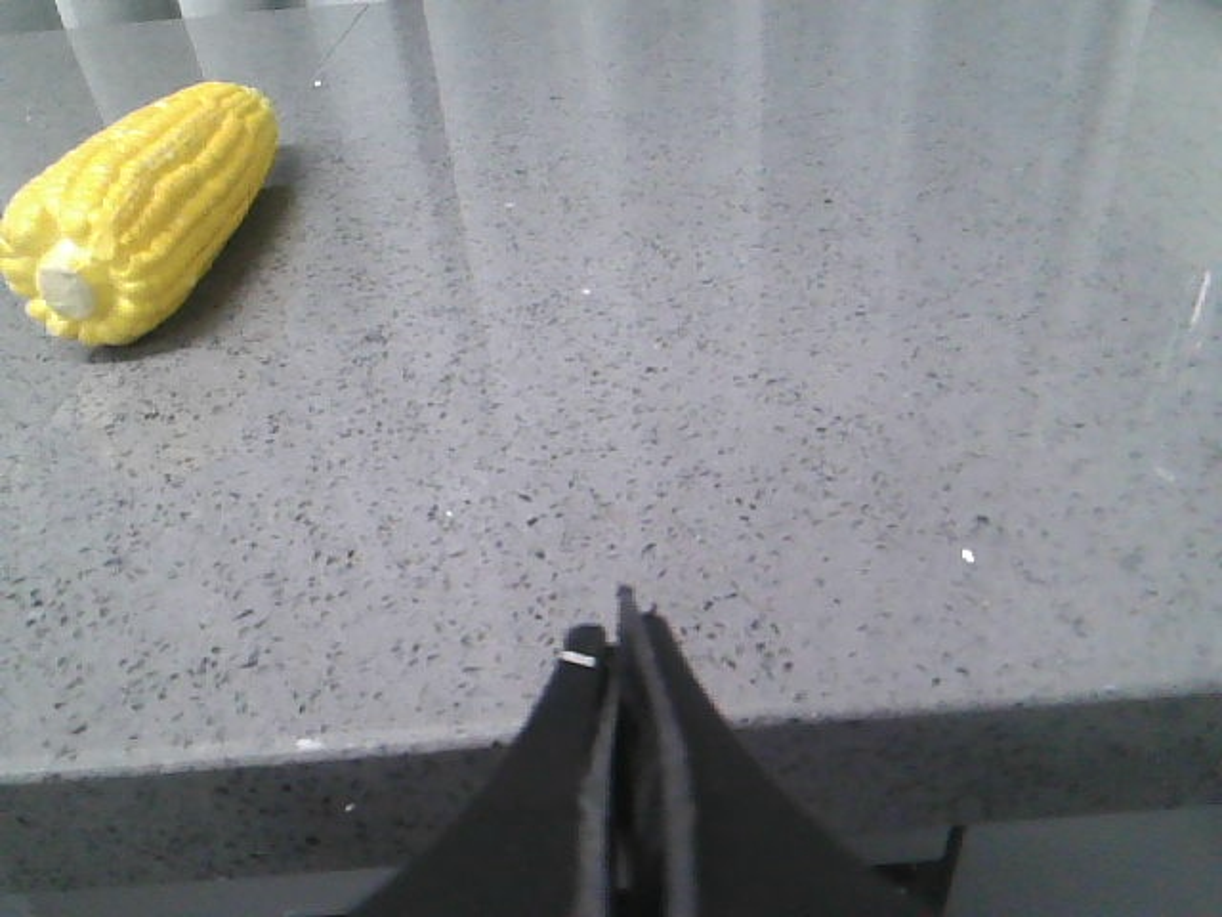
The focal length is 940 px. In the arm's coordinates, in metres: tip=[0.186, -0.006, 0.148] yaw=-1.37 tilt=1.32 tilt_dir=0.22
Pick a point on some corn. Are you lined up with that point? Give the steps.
Corn: pixel (107, 237)
Spot straight below the gripper: (660, 889)
Error right in the image ≈ -0.141 m
Error up in the image ≈ 0.171 m
Image right, in the arm's axes = (cos(yaw), sin(yaw)) = (cos(-1.37), sin(-1.37)) = (0.199, -0.980)
Image up, in the arm's axes = (-sin(yaw), cos(yaw)) = (0.980, 0.199)
Move = error right × image right + error up × image up = -0.141 × (0.199, -0.980) + 0.171 × (0.980, 0.199) = (0.140, 0.172) m
Goal = tip + move = (0.186, -0.006) + (0.140, 0.172) = (0.326, 0.166) m
Length of the move = √(0.140² + 0.172²) = 0.222 m
Lined up (within 0.02 m)? 0.222 ≥ 0.02, so no
